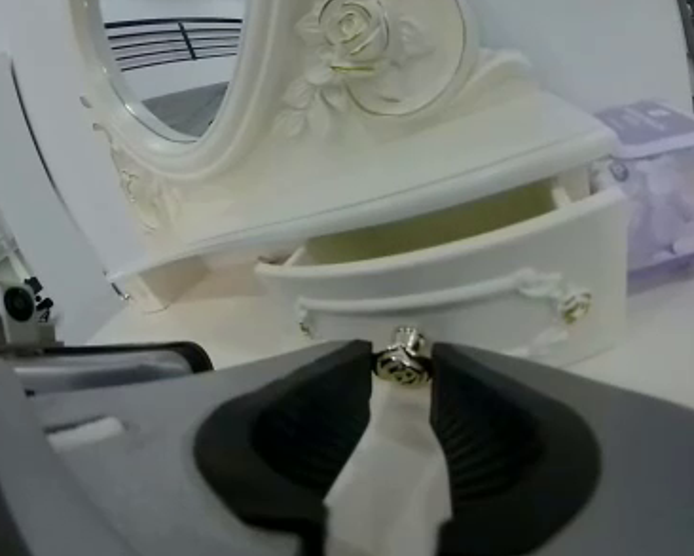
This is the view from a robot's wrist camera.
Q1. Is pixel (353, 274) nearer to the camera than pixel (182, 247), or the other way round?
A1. Pixel (353, 274)

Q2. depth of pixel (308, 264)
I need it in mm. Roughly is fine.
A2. 171 millimetres

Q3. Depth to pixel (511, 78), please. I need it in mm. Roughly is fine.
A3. 153 millimetres

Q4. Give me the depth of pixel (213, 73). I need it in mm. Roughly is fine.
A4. 3565 millimetres

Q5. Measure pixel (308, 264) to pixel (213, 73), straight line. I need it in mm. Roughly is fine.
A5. 5001 millimetres

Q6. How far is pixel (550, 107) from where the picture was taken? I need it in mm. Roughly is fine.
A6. 122 millimetres

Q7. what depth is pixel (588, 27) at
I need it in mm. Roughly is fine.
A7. 117 millimetres

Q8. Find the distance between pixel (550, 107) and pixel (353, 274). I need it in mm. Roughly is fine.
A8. 152 millimetres

